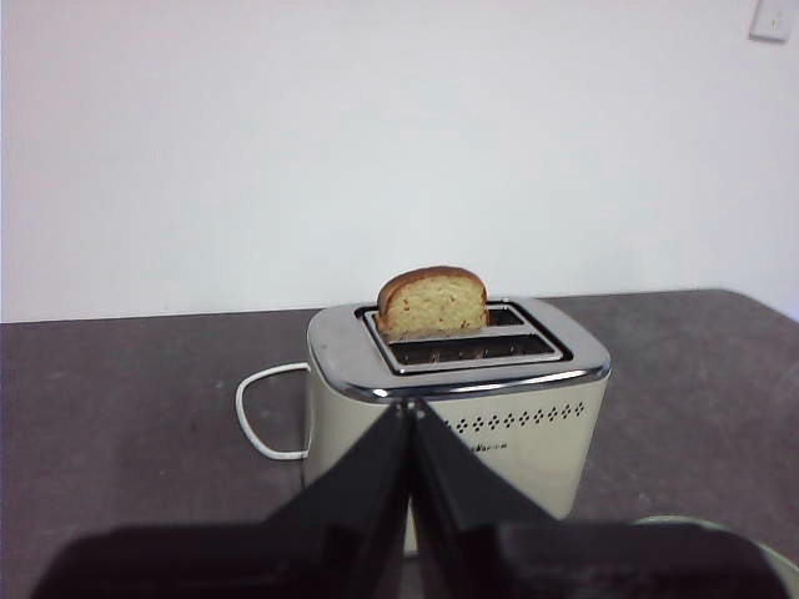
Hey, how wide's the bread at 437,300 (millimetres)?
Approximately 58 mm
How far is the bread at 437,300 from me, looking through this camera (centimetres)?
Approximately 49.6 cm
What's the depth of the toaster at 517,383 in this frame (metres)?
Approximately 0.429 m
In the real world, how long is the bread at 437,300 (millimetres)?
Approximately 97 mm
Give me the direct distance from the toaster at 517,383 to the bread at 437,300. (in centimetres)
Approximately 10.8 cm
